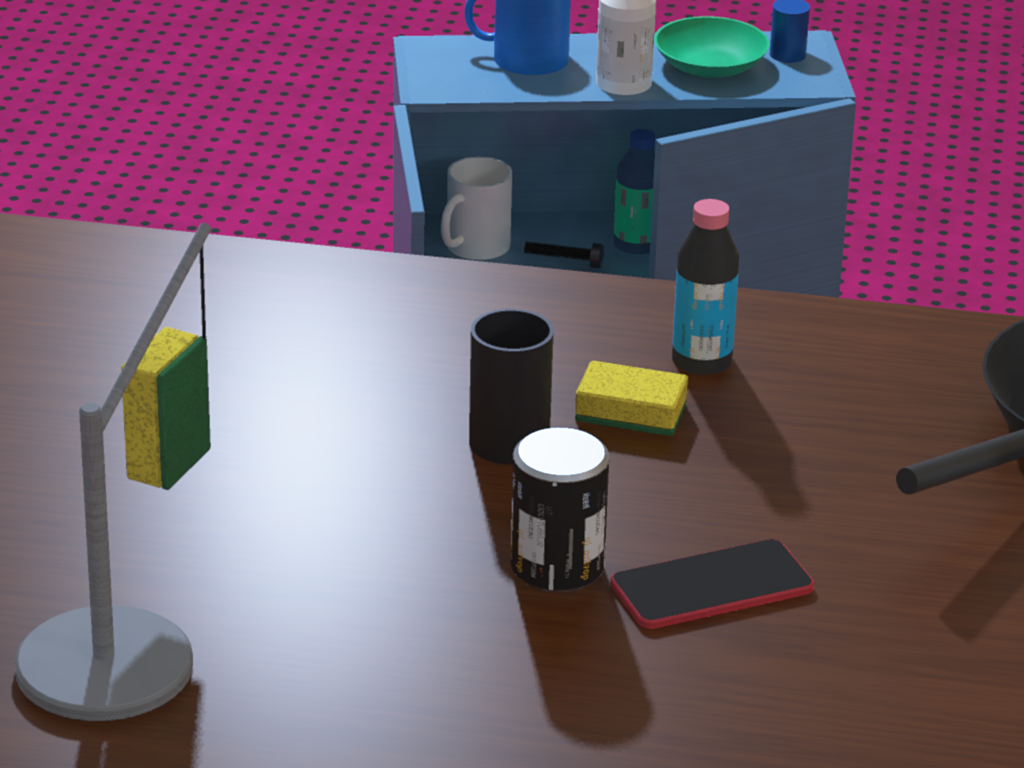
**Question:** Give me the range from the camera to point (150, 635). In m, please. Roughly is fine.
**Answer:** 2.4 metres.

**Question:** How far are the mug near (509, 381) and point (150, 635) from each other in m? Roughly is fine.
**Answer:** 0.4 metres.

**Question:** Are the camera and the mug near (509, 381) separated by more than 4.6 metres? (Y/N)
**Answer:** N.

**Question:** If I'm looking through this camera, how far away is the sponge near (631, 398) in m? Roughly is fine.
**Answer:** 2.7 metres.

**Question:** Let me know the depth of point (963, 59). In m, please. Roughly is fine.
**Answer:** 5.5 metres.

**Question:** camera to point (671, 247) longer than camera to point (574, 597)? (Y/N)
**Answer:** Y.

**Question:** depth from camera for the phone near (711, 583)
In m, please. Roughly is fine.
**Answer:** 2.5 metres.

